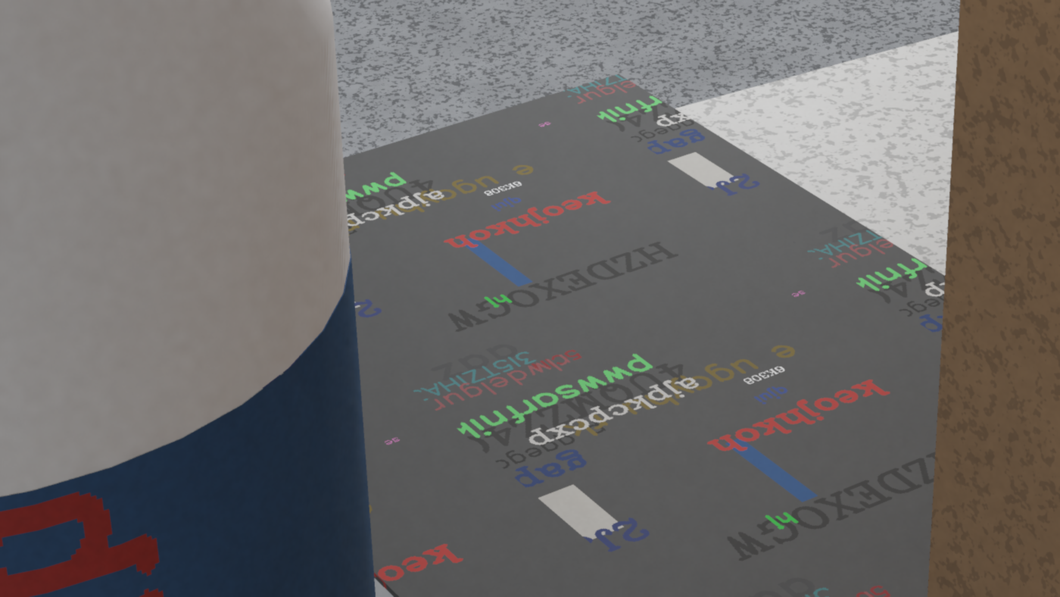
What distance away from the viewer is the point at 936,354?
16.85 inches

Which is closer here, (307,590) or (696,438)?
(307,590)

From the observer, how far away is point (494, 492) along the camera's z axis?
0.398m

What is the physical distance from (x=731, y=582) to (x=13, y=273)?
0.683ft

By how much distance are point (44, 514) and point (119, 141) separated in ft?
0.092

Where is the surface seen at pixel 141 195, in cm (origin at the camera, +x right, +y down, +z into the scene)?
(-2.7, -0.7, 18.6)

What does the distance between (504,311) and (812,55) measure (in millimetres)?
1874

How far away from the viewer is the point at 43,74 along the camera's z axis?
7.17 inches

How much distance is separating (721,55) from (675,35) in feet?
0.190

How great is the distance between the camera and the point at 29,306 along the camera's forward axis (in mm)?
185

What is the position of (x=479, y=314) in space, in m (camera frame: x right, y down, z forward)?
(-0.008, 0.003, 0.443)

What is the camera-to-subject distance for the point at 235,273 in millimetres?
196

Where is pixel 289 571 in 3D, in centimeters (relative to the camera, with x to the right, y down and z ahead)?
(-1.9, 2.1, 21.2)

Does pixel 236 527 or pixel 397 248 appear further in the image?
pixel 397 248

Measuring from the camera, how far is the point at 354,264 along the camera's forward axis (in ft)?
1.507

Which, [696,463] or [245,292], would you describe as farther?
[696,463]

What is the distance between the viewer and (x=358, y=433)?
0.224 m

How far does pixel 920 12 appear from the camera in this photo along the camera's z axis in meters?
2.360

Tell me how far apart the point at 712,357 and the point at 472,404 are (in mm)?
40

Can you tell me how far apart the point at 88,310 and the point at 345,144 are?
1991 millimetres

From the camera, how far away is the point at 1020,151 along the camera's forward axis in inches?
10.11

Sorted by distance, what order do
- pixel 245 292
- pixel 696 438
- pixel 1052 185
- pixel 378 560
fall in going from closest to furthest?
pixel 245 292 < pixel 1052 185 < pixel 378 560 < pixel 696 438

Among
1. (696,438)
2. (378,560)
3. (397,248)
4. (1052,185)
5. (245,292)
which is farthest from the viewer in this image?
(397,248)
